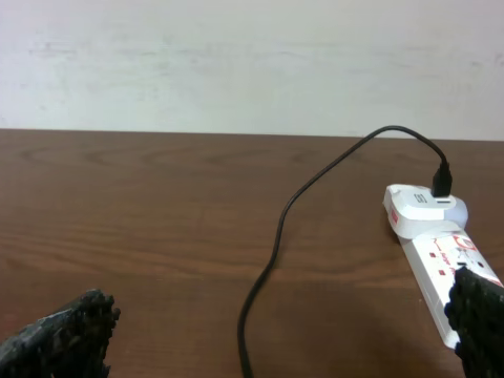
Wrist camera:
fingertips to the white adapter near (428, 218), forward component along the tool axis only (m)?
Approx. 0.211 m
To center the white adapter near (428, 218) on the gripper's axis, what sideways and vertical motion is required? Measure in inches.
6.0 in to the right; 3.5 in down
